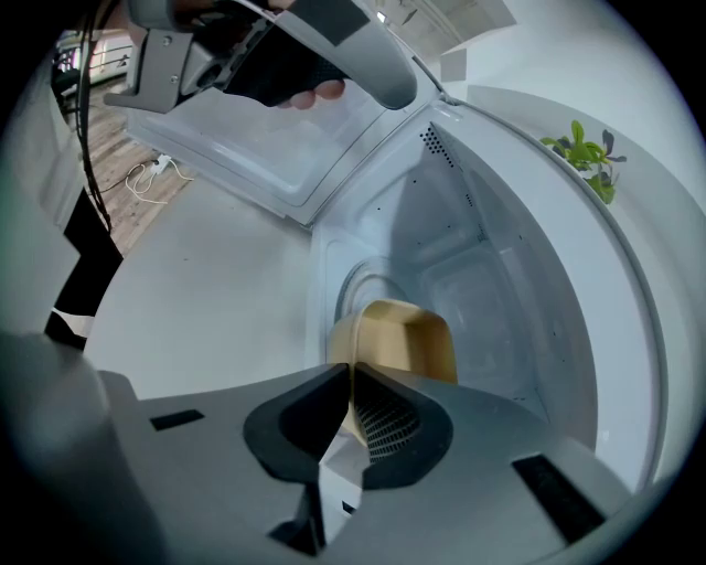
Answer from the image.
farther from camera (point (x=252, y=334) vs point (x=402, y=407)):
Point (x=252, y=334).
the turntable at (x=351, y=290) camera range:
217 mm.
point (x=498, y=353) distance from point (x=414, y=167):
318 mm.
